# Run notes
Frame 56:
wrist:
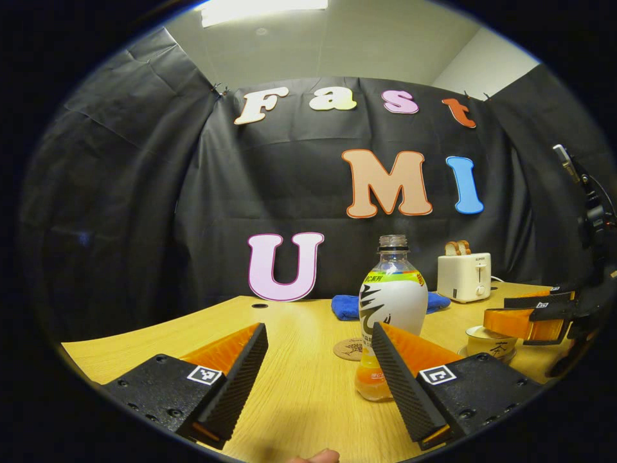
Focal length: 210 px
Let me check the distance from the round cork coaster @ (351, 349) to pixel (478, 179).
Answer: approximately 94.6 cm
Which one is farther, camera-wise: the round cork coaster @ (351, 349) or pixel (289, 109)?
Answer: pixel (289, 109)
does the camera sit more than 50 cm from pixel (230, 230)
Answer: yes
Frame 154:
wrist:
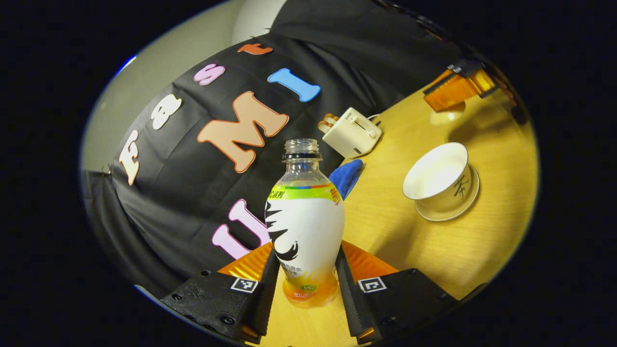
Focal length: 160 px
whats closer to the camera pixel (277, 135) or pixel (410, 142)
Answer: pixel (410, 142)
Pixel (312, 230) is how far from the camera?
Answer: approximately 8.5 cm
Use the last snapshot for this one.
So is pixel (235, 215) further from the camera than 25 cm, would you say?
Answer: yes
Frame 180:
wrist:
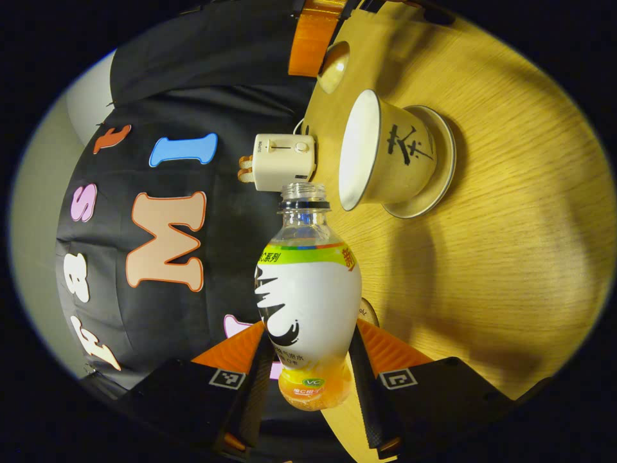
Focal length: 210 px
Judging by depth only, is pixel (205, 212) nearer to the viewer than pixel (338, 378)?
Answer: no
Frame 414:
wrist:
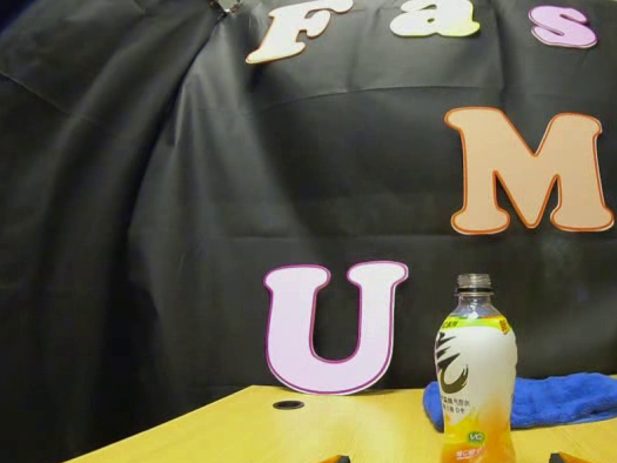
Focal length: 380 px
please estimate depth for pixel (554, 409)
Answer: approximately 34.7 cm
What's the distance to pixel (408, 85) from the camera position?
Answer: approximately 75.8 cm
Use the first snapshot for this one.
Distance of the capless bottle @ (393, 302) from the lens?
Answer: approximately 15.4 cm
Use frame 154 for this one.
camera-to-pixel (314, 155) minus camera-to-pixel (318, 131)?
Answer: approximately -56.9 cm
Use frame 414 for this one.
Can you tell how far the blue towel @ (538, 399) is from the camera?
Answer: approximately 38.7 cm
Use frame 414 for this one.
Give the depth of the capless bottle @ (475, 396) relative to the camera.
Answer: approximately 21.0 cm
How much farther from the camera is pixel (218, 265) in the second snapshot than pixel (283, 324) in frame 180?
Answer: 44.3 cm
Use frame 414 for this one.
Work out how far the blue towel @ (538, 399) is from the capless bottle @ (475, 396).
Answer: approximately 29.2 cm
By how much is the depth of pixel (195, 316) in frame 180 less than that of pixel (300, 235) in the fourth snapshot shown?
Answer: 25.7 cm
